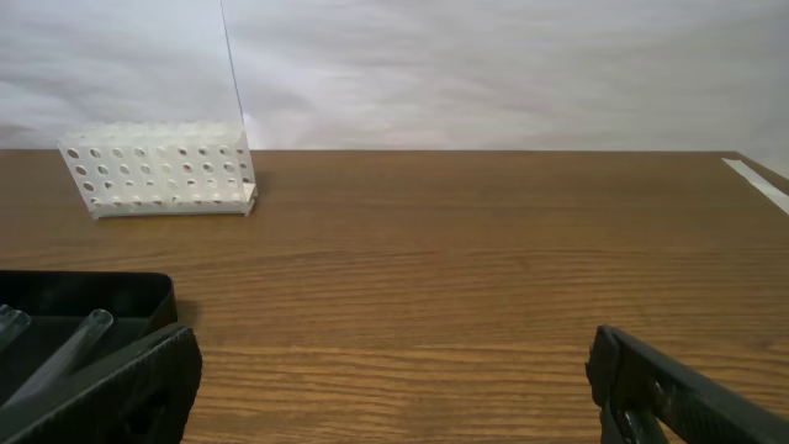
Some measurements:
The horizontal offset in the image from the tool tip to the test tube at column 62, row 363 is 0.242 m to the left.
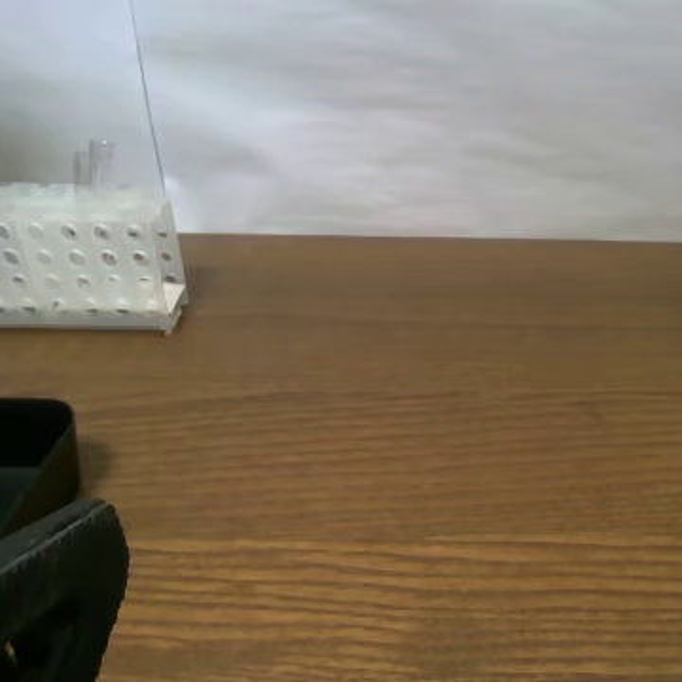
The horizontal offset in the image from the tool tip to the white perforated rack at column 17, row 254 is 0.287 m to the left.
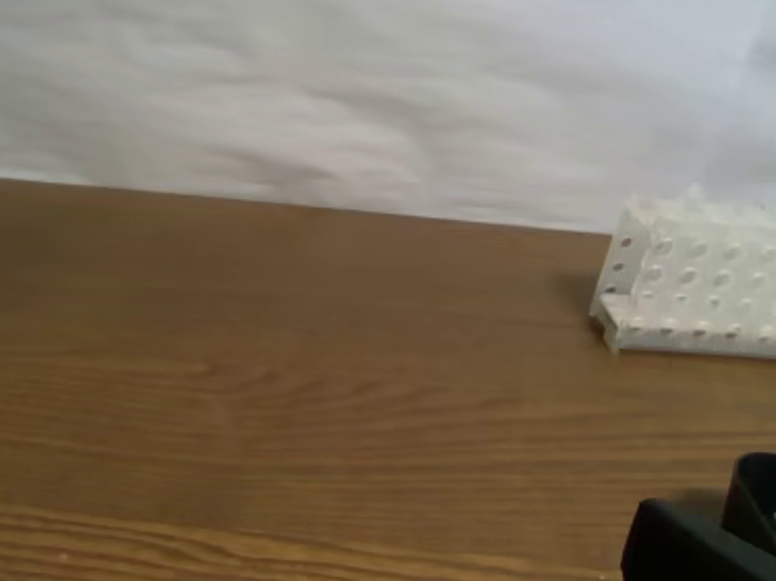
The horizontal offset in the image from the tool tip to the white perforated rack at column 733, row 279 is 0.266 m to the right.
